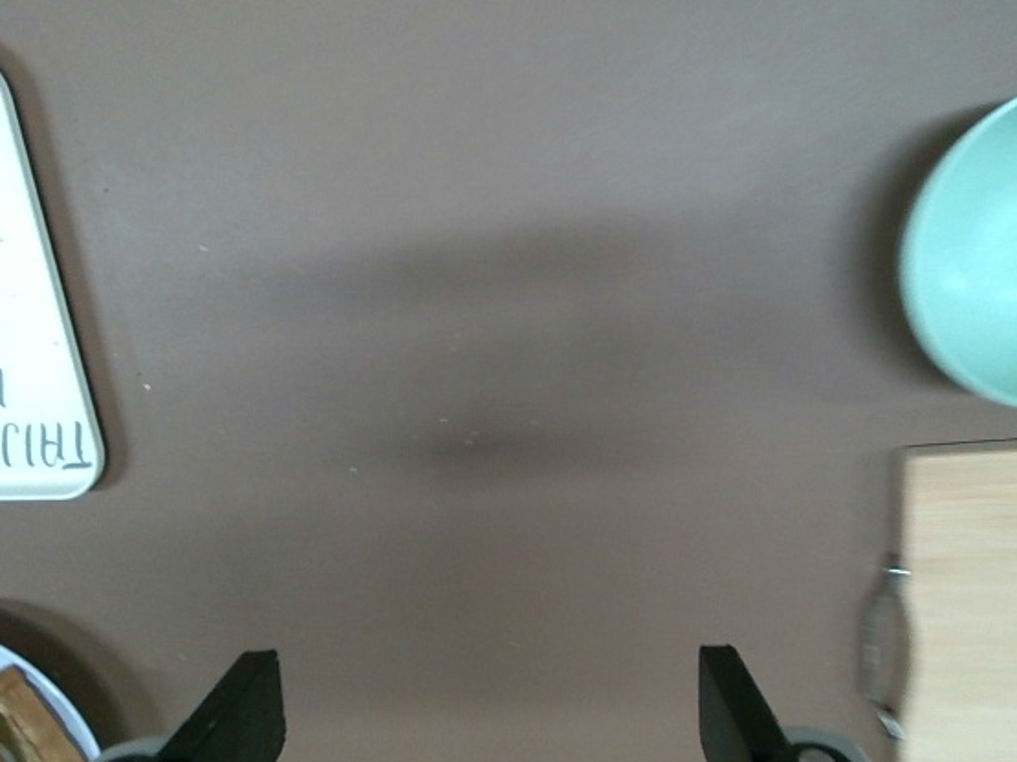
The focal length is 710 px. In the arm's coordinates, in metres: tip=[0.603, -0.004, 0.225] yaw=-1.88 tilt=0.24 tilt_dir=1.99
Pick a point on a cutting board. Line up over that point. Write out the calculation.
Cutting board: pixel (1014, 526)
Spot straight below the gripper: (591, 396)
Gap right in the picture ≈ 0.213 m
Gap up in the picture ≈ -0.057 m
Picture right, in the arm's axes = (cos(yaw), sin(yaw)) = (cos(-1.88), sin(-1.88)) = (-0.304, -0.953)
Picture up, in the arm's axes = (-sin(yaw), cos(yaw)) = (0.953, -0.304)
Move = gap right * picture right + gap up * picture up = 0.213 * (-0.304, -0.953) + (-0.057) * (0.953, -0.304) = (-0.119, -0.186) m
New position = tip + move = (0.603, -0.004) + (-0.119, -0.186) = (0.484, -0.190) m
Length of the move = sqrt((-0.119)^2 + (-0.186)^2) = 0.221 m
Lined up before moving (within 0.02 m)? 0.221 >= 0.02, so no
